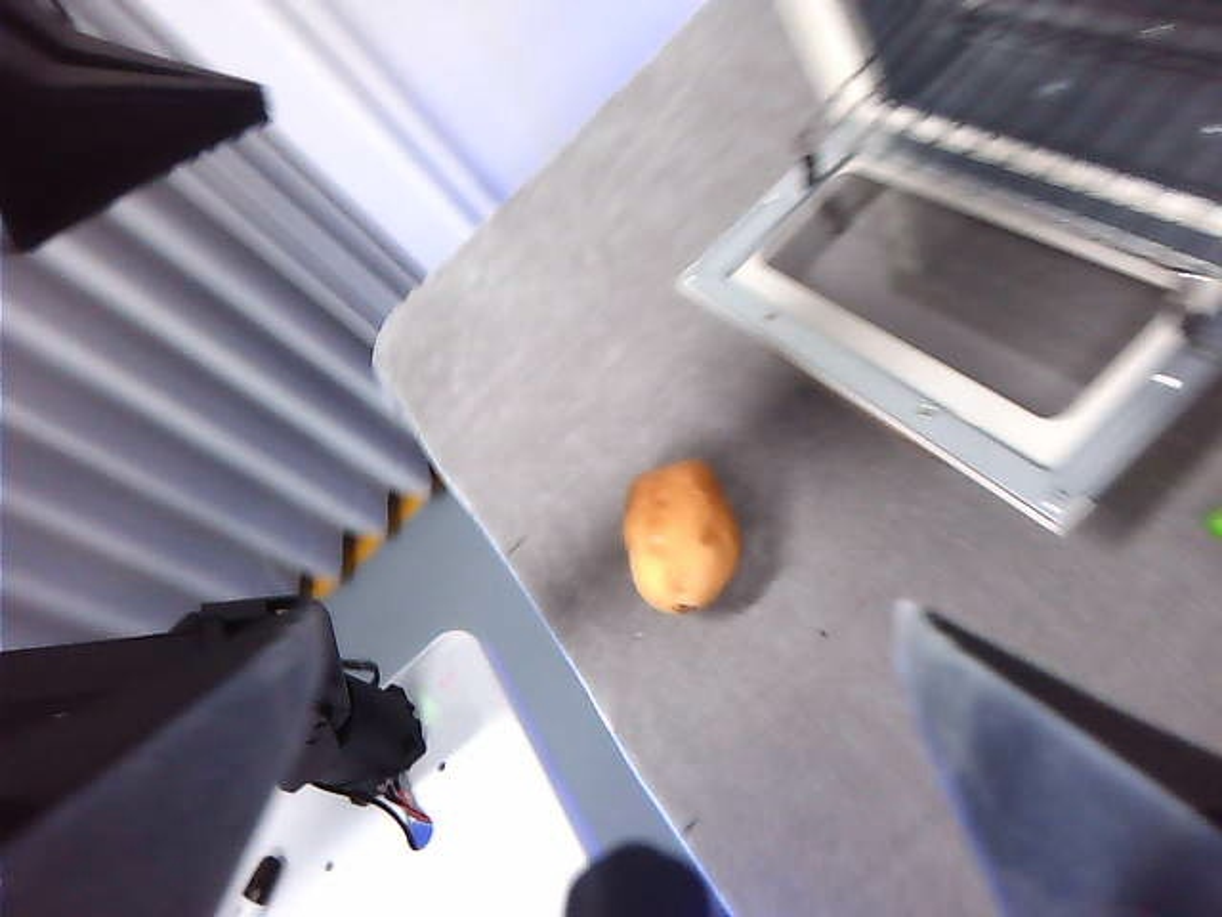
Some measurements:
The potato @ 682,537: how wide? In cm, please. roughly 6.3 cm
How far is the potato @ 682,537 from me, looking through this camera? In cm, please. roughly 45.6 cm
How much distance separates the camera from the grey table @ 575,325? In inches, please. roughly 26.6 in
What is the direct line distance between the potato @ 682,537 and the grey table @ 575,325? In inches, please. roughly 10.7 in
